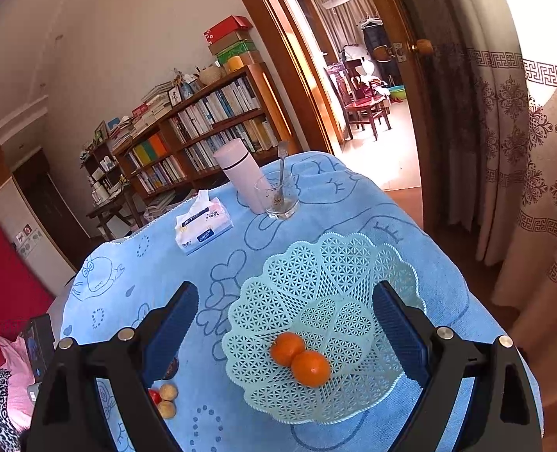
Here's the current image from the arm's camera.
Taking depth into account, the mint lattice basket near (325, 276) and point (322, 36) are 4.55m apart.
Point (356, 69) appears at a camera distance of 2.41m.
The estimated depth of the mint lattice basket near (325, 276) from the camera is 0.30m.
Along the camera's viewing axis, point (368, 63) is 2.29m out.
In camera coordinates, point (297, 394) has a depth of 0.20m.
